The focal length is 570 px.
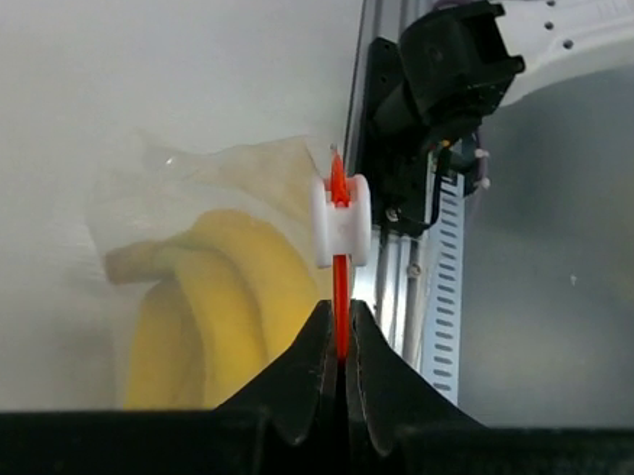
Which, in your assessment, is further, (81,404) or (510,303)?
(510,303)

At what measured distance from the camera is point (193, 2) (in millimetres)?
484

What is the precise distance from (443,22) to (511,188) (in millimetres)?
229

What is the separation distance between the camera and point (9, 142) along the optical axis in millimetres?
388

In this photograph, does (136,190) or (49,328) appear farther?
(136,190)

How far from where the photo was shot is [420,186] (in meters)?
0.51

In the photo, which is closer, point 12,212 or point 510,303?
point 12,212

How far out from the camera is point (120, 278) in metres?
0.39

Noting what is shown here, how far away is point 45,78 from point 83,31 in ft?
0.17

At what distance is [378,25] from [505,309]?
1.008 feet

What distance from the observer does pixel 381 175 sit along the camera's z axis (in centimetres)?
49.1

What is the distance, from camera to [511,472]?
0.103ft

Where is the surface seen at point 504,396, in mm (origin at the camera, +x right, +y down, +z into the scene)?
(167, 141, 494)

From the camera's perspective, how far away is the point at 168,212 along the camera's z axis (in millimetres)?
418

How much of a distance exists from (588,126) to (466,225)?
0.25m

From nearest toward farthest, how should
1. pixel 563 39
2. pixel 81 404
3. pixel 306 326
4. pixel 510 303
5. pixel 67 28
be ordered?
pixel 306 326, pixel 81 404, pixel 563 39, pixel 67 28, pixel 510 303

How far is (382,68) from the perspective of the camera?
0.54 m

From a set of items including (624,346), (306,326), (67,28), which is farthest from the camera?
(624,346)

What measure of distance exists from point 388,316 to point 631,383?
292 mm

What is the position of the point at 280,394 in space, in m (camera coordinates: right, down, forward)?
(-0.006, 0.024, 0.086)

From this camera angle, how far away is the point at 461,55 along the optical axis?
0.40 metres

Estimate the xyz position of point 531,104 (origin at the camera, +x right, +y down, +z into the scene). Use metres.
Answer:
(0.244, -0.150, 0.632)

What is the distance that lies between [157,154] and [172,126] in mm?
28
